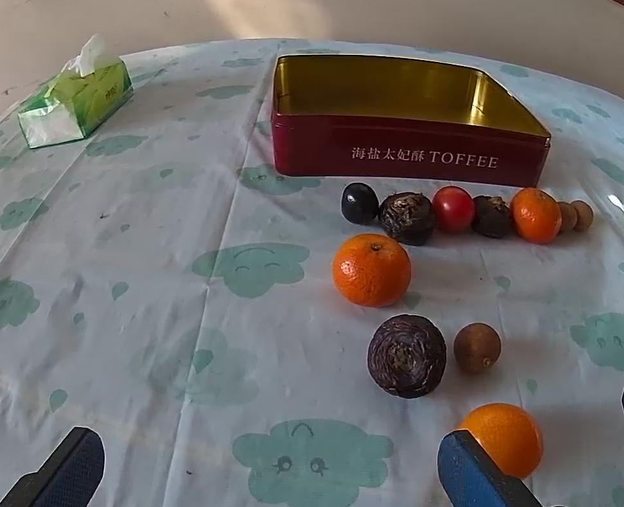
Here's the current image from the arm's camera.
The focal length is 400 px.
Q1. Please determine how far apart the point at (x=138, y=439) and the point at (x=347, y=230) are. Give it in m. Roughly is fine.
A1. 0.18m

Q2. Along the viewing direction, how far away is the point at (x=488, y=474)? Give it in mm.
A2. 80mm

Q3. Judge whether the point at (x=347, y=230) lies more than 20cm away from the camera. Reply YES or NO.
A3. YES

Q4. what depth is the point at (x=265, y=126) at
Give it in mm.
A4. 375mm

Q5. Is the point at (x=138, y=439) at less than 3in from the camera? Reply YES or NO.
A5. NO

